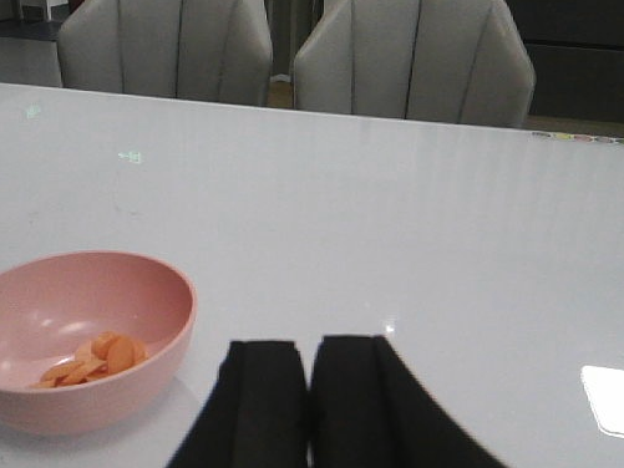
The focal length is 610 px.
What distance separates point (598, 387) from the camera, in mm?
400 mm, roughly.
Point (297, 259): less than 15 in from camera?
no
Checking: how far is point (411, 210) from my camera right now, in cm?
Roughly 61.8 cm from the viewpoint.
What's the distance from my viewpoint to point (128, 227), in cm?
The camera is 55.4 cm from point (128, 227).
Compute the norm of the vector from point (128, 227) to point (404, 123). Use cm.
Around 46.2 cm.
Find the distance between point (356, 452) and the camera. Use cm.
8.9 cm or so.
